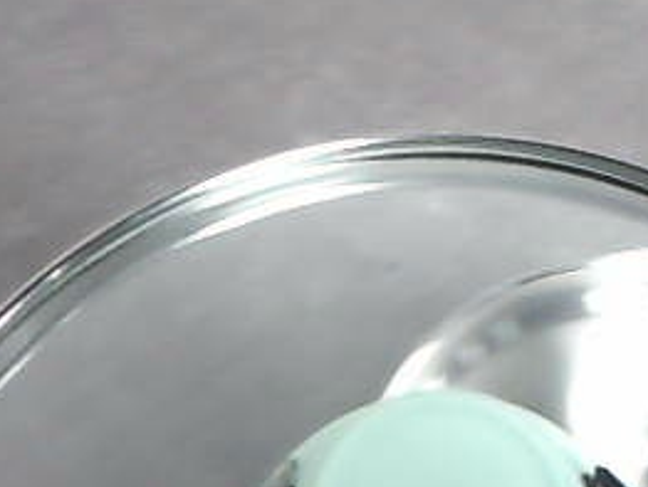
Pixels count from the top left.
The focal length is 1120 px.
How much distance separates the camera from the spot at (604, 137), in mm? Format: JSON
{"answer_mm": 491}

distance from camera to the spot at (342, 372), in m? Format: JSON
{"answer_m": 0.174}

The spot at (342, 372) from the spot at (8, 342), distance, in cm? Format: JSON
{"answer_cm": 4.8}

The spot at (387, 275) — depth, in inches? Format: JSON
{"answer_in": 6.9}

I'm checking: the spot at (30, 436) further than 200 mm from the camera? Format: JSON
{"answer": false}

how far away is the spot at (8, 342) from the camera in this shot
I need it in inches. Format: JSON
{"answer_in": 6.5}

